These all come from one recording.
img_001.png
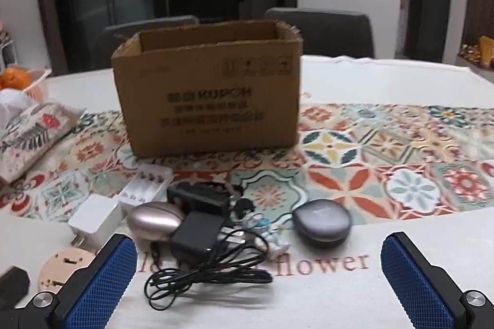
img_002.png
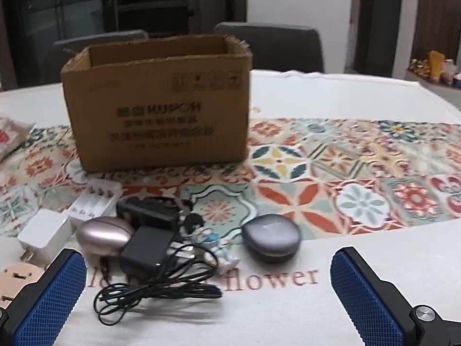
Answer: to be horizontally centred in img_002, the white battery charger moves right.
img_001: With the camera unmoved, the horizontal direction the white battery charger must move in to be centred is right.
